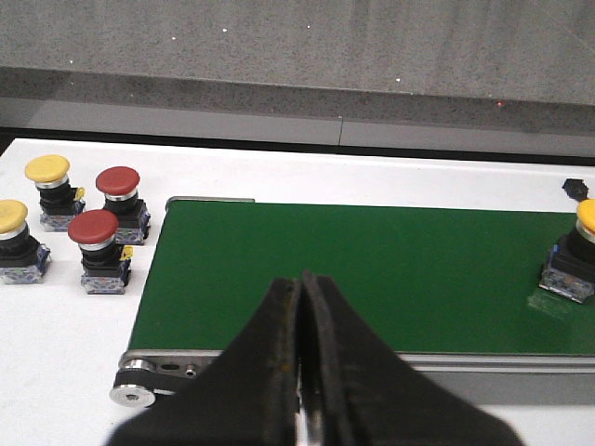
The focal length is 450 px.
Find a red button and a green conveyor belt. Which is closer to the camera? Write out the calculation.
Red button: pixel (118, 180), depth ~ 41.8 cm
Green conveyor belt: pixel (442, 281), depth ~ 36.3 cm
Depths: 36.3 < 41.8
Answer: green conveyor belt
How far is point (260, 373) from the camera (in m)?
0.072
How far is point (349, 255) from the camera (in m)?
0.377
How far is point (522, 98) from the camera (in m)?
0.549
